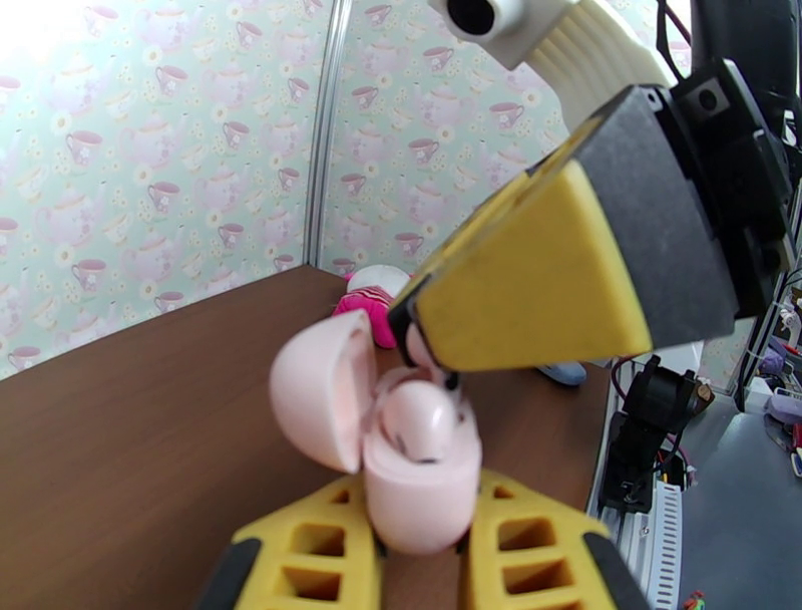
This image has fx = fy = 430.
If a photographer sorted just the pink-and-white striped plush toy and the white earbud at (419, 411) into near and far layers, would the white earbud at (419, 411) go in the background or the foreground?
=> the foreground
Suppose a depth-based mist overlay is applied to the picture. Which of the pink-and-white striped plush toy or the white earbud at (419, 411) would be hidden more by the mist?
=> the pink-and-white striped plush toy
